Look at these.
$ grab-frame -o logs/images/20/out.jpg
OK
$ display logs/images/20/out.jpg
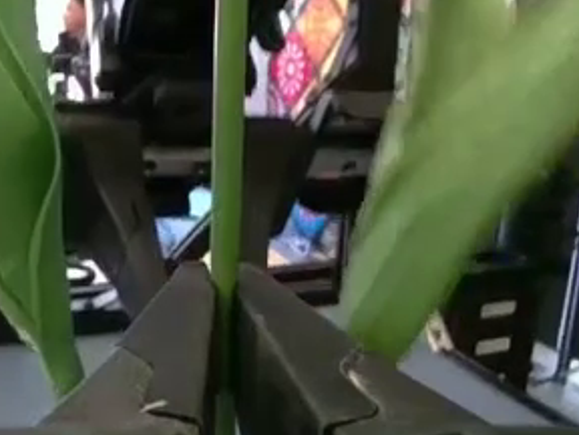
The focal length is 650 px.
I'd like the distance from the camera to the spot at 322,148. 255 millimeters.
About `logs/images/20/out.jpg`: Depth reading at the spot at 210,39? 227 millimeters.
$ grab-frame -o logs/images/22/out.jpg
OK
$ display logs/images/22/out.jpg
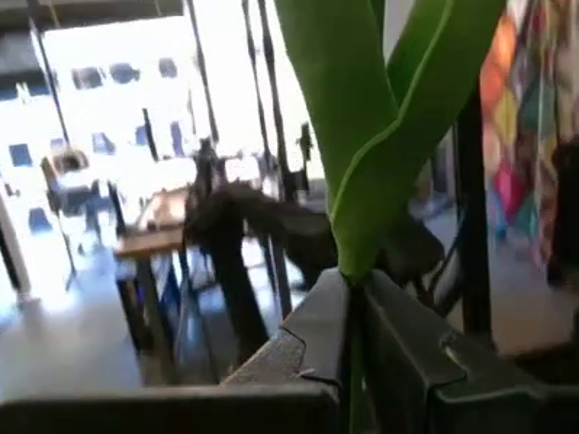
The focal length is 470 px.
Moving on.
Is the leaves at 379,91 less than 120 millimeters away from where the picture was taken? Yes.
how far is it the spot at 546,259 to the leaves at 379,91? 3144 millimeters.
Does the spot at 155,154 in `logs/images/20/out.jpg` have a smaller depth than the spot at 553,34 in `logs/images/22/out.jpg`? Yes.
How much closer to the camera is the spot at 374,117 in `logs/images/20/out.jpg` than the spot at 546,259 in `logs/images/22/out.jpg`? 2550 millimeters.
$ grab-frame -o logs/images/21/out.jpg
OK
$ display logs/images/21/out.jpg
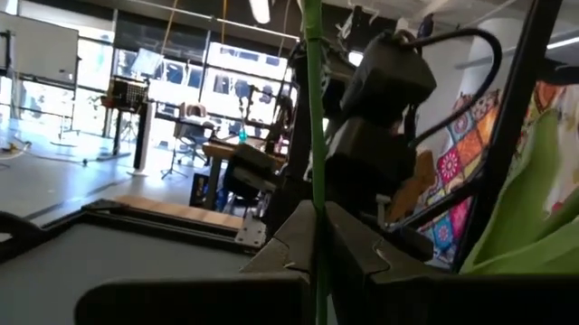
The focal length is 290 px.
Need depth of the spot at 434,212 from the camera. 552 millimeters.
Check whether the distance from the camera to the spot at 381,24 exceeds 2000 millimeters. Yes.
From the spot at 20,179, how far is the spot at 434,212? 3550 millimeters.
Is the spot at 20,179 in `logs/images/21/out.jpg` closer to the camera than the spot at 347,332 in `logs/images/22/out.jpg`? No.
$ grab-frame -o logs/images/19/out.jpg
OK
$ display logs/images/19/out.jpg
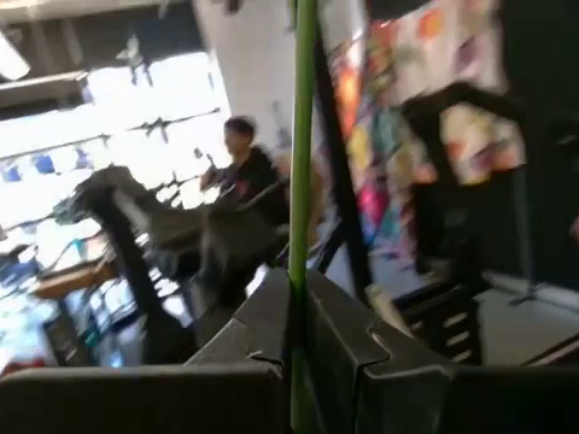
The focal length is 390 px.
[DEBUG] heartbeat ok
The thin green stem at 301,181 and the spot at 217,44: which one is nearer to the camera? The thin green stem at 301,181.
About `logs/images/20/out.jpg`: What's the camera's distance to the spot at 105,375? 66 millimeters.
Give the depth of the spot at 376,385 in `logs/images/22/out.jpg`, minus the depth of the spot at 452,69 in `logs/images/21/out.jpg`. -3871 millimeters.
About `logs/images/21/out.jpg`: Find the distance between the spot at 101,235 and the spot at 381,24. 4825 millimeters.
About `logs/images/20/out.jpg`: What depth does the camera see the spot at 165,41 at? 223 millimeters.
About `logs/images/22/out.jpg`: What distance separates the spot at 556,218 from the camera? 2704 millimeters.
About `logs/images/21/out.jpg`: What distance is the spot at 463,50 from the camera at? 3886 millimeters.
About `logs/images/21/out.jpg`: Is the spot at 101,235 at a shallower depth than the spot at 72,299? No.
